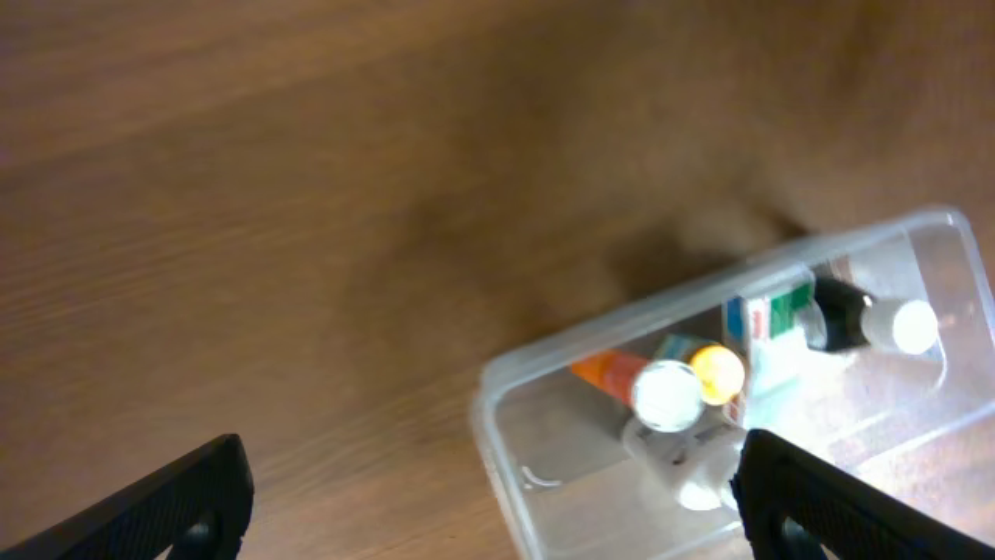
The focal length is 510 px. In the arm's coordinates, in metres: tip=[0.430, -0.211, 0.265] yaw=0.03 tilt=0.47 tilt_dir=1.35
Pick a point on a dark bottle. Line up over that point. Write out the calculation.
Dark bottle: at (890, 324)
Where the gripper would land: (451, 326)
Error right in the picture ~ 0.243 m
Error up in the picture ~ 0.012 m
Picture right, in the arm's axes = (cos(yaw), sin(yaw)) = (cos(0.03), sin(0.03)) = (1.000, 0.030)
Picture up, in the arm's axes = (-sin(yaw), cos(yaw)) = (-0.030, 1.000)
Move = error right * picture right + error up * picture up = 0.243 * (1.000, 0.030) + 0.012 * (-0.030, 1.000) = (0.243, 0.019) m
Goal = tip + move = (0.430, -0.211) + (0.243, 0.019) = (0.673, -0.192) m
Length of the move = sqrt(0.243**2 + 0.019**2) = 0.244 m
Lined up already (within 0.02 m)? 0.244 >= 0.02, so no
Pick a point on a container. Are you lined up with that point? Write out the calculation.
Container: at (876, 403)
Where the gripper would land: (451, 326)
Error right in the picture ~ 0.348 m
Error up in the picture ~ -0.064 m
Picture right, in the arm's axes = (cos(yaw), sin(yaw)) = (cos(0.03), sin(0.03)) = (1.000, 0.030)
Picture up, in the arm's axes = (-sin(yaw), cos(yaw)) = (-0.030, 1.000)
Move = error right * picture right + error up * picture up = 0.348 * (1.000, 0.030) + (-0.064) * (-0.030, 1.000) = (0.350, -0.054) m
Goal = tip + move = (0.430, -0.211) + (0.350, -0.054) = (0.780, -0.265) m
Length of the move = sqrt(0.350**2 + (-0.054)**2) = 0.354 m
Lined up (within 0.02 m)? 0.354 >= 0.02, so no
